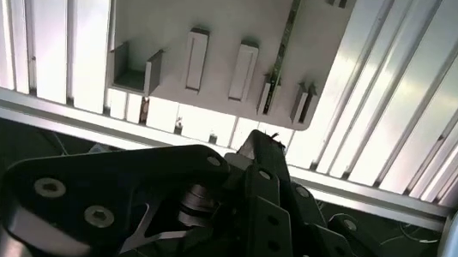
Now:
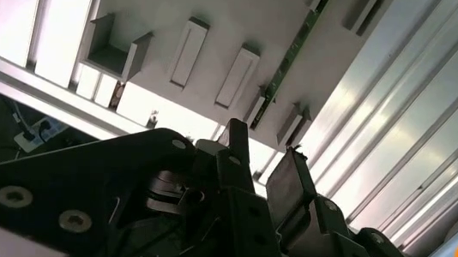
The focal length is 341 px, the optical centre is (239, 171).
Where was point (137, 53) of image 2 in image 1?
[153, 70]
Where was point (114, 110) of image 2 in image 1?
[144, 124]
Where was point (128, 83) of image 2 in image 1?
[151, 98]
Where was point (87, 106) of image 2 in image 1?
[121, 125]
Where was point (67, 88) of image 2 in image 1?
[102, 114]
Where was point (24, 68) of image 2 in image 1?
[65, 104]
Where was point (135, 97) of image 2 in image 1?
[159, 108]
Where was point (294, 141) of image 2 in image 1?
[305, 118]
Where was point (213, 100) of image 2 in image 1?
[226, 96]
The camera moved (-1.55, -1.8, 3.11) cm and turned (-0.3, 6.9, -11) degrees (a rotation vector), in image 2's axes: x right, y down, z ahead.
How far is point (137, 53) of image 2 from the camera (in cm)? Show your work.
Same point in image 1: (153, 70)
Lens distortion: small
Corrected for the turn = (153, 70) rotated by (0.3, -6.9, 11) degrees = (130, 45)
Disparity in y = 45 - 53 = -8 px, too small to triangulate
Depth by eye ~ 26.2 cm
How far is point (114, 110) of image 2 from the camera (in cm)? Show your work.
Same point in image 1: (144, 124)
Lens distortion: small
Corrected for the turn = (144, 124) rotated by (0.3, -6.9, 11) degrees = (110, 98)
Disparity in y = 98 - 110 = -12 px
Pixels from centre = 98 - 171 = -73 px
Depth = (focal length * move down - pixels from centre * move ahead) / disparity = (341 * (-1.8) - (-73) * 3.11) / (-12) = (-613.8 - (-227.03)) / (-12) = -386.77 / (-12) = 32.2 cm
